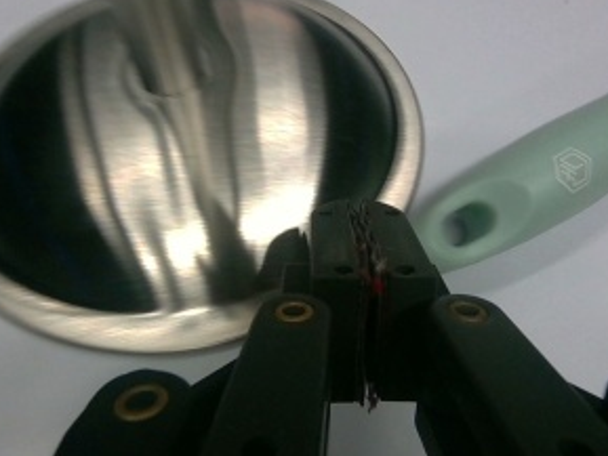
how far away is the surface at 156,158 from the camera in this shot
12.9 cm.
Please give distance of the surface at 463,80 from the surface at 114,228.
12.3 cm.
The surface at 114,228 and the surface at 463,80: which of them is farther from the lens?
The surface at 463,80.
